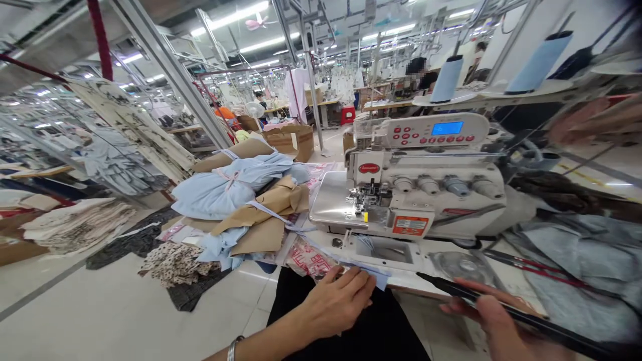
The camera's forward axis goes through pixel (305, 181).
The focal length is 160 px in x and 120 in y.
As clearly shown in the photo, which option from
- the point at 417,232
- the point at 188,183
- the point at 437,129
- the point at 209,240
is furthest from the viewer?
the point at 188,183

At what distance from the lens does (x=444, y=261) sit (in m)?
0.298

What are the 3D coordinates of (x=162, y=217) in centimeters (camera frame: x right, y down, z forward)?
(-174.2, 57.8, 193.0)

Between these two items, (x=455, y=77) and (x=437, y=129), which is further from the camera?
(x=455, y=77)

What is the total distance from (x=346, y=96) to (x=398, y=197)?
14.041 feet

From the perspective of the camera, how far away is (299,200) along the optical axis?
0.431m

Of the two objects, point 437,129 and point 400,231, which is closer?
point 437,129

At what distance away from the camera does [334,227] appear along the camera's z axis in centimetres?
36.1

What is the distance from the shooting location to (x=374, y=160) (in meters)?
0.263

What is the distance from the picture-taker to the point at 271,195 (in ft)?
1.423

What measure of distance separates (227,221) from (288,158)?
0.394 metres

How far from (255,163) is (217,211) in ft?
0.746

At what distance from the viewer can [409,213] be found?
0.291 metres

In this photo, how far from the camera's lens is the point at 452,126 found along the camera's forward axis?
0.262m

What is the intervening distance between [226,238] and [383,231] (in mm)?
337

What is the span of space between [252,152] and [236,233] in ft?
1.586

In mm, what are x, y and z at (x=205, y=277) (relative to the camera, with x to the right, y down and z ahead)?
(-700, 899, 1108)

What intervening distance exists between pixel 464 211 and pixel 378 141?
224 millimetres

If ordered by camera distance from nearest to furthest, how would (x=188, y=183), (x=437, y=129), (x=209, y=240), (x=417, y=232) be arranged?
(x=437, y=129)
(x=417, y=232)
(x=209, y=240)
(x=188, y=183)

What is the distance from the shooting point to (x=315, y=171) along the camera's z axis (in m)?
0.659

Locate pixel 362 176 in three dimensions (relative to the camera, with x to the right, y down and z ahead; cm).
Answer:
(10.4, -1.2, 28.2)

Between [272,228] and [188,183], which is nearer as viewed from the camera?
[272,228]

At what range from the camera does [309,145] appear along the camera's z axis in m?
2.225
